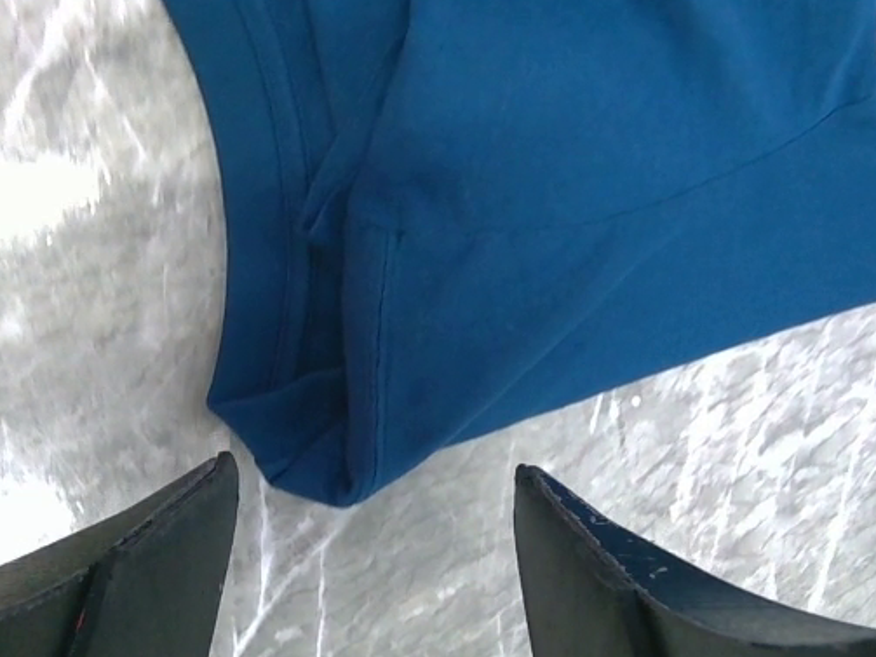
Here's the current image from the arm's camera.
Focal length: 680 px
- jaw tips to the blue cloth at (518, 192) forward along the approach axis (metres): 0.11
- left or right from the jaws to the blue cloth at (518, 192): right
